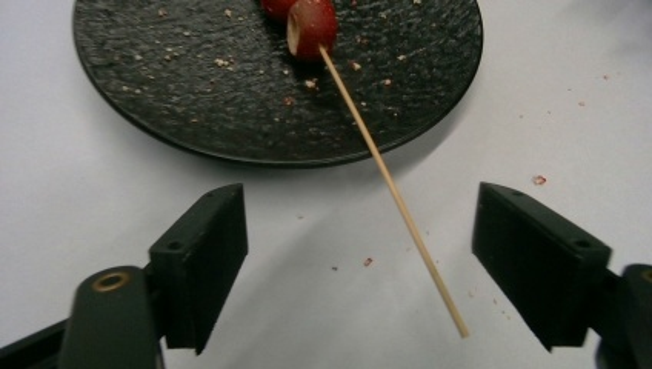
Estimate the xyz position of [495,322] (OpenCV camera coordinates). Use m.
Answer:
(0.068, 0.055, 0.134)

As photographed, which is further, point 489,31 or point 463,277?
point 489,31

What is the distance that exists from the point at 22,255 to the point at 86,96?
81mm

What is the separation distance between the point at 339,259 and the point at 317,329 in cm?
2.9

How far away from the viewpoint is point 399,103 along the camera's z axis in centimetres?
15.7

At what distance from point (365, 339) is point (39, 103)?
0.187 metres

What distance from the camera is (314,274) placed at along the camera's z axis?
0.137 metres

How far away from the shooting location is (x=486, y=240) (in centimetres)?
9.3

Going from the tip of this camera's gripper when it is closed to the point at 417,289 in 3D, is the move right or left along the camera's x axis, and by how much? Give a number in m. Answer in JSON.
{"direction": "right", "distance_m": 0.028}

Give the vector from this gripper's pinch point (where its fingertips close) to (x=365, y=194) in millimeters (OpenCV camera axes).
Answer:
(8, -3, 41)

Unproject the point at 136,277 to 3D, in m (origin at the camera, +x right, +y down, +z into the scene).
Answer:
(-0.036, 0.017, 0.062)

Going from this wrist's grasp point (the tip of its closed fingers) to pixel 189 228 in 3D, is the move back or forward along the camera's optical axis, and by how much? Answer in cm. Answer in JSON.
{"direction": "back", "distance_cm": 4.2}

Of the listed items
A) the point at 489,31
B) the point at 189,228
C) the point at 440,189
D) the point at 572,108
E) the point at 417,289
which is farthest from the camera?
the point at 489,31

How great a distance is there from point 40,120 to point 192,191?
3.33 inches

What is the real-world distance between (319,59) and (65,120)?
127mm

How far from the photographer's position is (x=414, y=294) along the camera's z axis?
0.136 m

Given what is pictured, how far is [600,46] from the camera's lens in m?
0.212

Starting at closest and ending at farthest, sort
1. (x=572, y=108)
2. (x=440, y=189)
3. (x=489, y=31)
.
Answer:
(x=440, y=189)
(x=572, y=108)
(x=489, y=31)

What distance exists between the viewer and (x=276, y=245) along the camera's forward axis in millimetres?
141

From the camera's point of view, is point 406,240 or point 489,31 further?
point 489,31

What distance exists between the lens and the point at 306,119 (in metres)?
0.153

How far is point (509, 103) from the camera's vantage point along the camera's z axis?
18.5 cm

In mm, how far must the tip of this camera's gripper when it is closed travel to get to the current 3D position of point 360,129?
43

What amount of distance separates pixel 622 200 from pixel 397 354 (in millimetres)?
136

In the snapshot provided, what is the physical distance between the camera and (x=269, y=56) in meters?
0.174

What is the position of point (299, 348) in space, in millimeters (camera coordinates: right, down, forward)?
(-10, 61, 125)

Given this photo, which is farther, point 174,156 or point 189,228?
point 174,156
